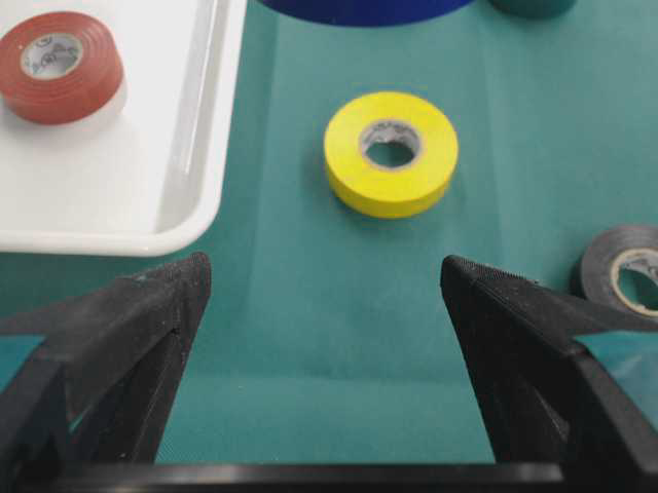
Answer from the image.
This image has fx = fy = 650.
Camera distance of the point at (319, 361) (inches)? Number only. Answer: 12.8
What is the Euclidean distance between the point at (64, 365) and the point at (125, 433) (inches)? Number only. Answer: 1.6
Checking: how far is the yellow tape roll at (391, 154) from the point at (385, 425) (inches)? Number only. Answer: 6.1
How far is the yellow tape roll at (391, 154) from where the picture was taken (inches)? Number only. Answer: 15.0
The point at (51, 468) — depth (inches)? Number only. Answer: 3.4
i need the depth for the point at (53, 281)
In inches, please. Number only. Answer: 13.6
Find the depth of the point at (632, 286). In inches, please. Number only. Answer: 13.4
